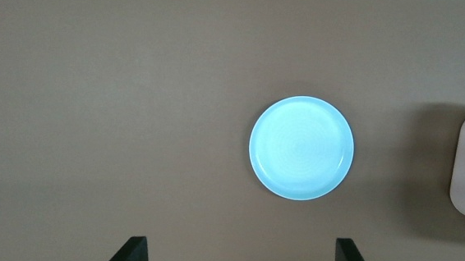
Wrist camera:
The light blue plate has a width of 18.7 centimeters.
